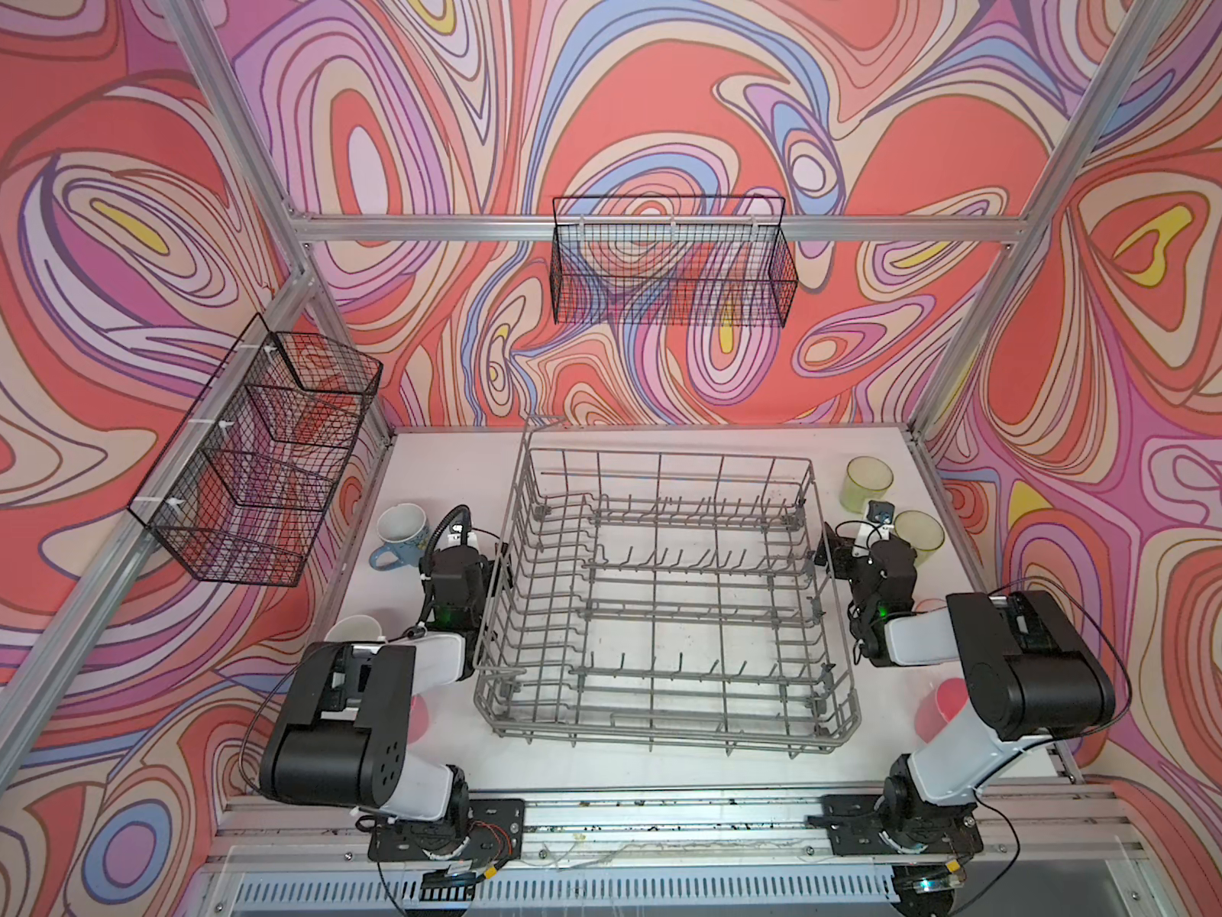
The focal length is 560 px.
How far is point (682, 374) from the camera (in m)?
1.186
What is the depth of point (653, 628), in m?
0.901
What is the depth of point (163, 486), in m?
0.649
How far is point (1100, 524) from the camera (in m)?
0.797
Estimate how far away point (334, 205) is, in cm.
90.2
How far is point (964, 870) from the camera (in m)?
0.714
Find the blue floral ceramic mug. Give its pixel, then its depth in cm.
(402, 528), 96.9 cm
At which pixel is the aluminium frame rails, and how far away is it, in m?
(1073, 821), 0.770 m
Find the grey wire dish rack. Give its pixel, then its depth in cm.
(629, 596), 95.5 cm
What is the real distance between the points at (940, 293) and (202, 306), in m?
1.196
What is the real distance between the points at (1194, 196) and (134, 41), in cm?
124.9
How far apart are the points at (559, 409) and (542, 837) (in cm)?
81.3
